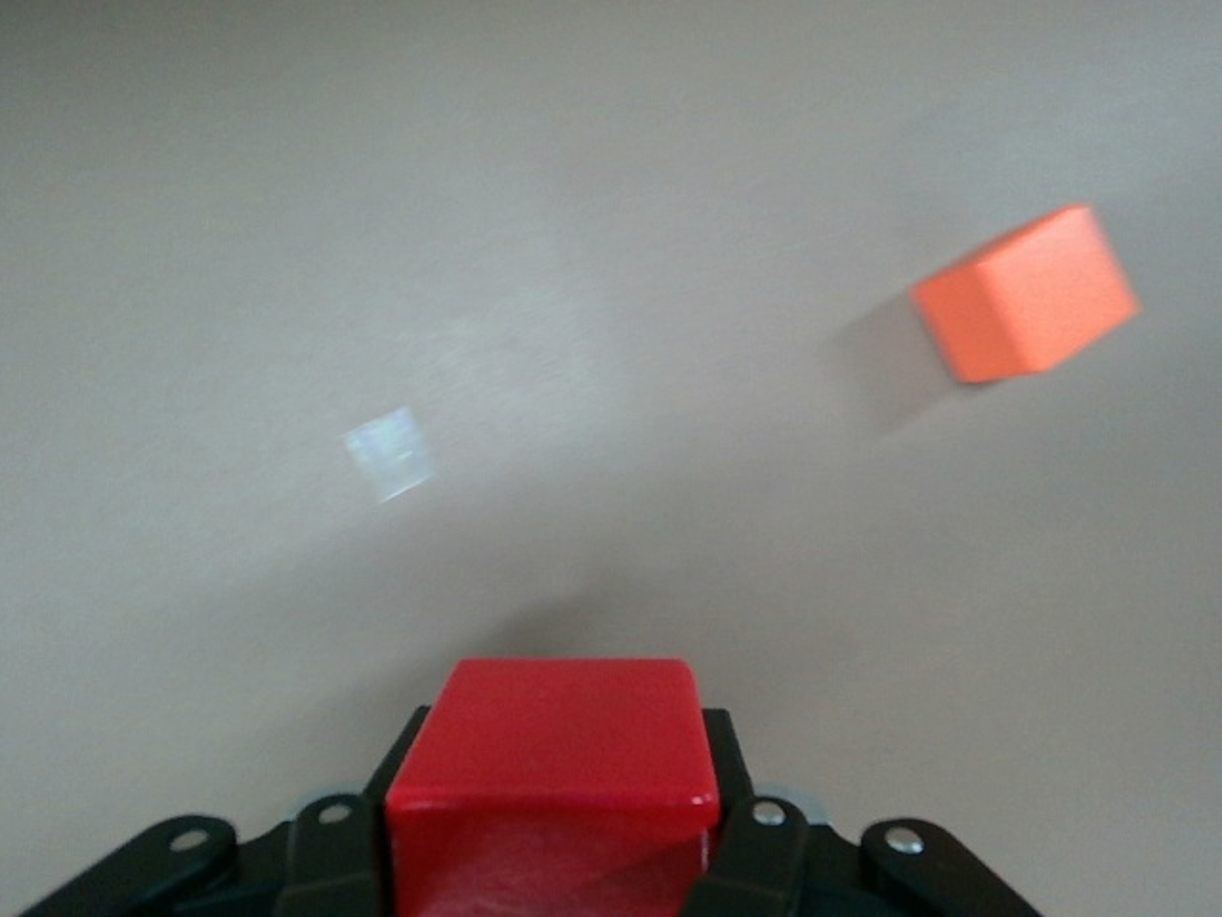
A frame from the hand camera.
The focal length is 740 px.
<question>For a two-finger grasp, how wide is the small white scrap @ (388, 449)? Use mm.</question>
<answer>27</answer>
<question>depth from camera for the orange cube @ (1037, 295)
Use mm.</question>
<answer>286</answer>
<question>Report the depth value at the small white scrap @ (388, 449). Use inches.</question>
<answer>11.5</answer>
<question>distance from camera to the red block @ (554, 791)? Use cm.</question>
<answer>11.8</answer>
